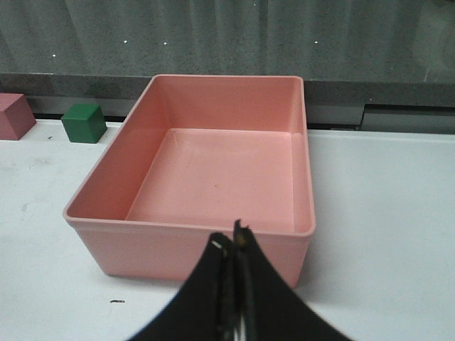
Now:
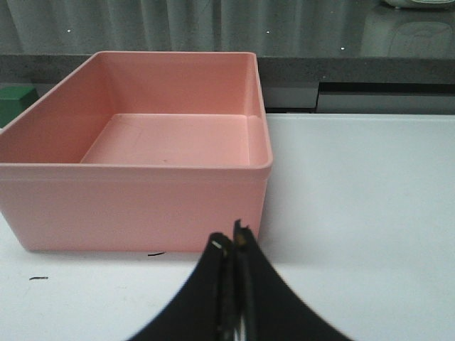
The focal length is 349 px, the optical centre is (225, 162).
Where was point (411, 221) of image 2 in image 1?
[443, 264]
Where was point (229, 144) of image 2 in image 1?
[273, 167]
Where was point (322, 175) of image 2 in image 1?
[362, 207]
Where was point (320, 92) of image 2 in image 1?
[365, 111]
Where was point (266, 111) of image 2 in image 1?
[310, 129]
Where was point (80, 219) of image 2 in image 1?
[150, 258]
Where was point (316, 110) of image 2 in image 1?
[360, 127]
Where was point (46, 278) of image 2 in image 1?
[123, 301]
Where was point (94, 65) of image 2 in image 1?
[152, 90]
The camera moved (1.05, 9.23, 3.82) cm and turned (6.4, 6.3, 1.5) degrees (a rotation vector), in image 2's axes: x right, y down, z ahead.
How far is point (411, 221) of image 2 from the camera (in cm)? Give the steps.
In image 1: (443, 264)
Lens distortion: small
With the camera's turn undone = (443, 264) rotated by (-6.4, -6.3, -1.5) degrees = (403, 295)
Shift in y = 295 - 221 = 74 px
Pixels from centre = 295 - 162 = 133 px
Depth = (focal length * move down - pixels from centre * move ahead) / shift = (349 * 9.23 - 133 * 3.82) / 74 = (3221.27 - 508.06) / 74 = 2713.21 / 74 = 36.7 cm
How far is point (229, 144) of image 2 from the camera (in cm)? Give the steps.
In image 1: (273, 167)
Lens distortion: small
With the camera's turn undone = (273, 167) rotated by (-6.4, -6.3, -1.5) degrees = (235, 205)
Shift in y = 205 - 144 = 61 px
Pixels from centre = 205 - 162 = 43 px
Depth = (focal length * move down - pixels from centre * move ahead) / shift = (349 * 9.23 - 43 * 3.82) / 61 = (3221.27 - 164.26) / 61 = 3057.01 / 61 = 50.1 cm
